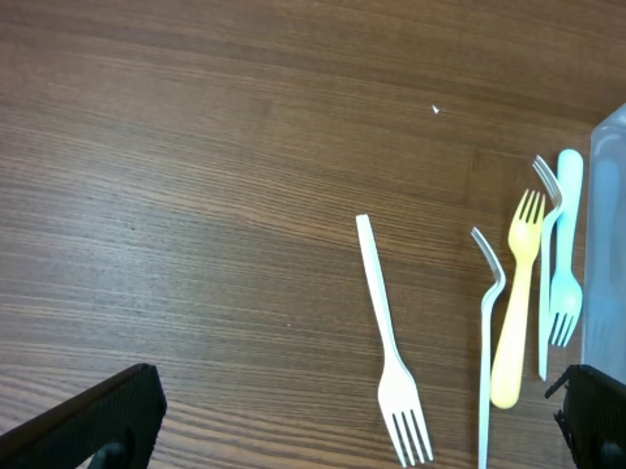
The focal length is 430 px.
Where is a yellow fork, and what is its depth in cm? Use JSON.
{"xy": [526, 227], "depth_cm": 32.3}
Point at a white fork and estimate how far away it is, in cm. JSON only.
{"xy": [398, 397], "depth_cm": 27.9}
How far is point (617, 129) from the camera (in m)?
0.33
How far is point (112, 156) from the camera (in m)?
0.30
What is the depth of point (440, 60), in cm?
35.8
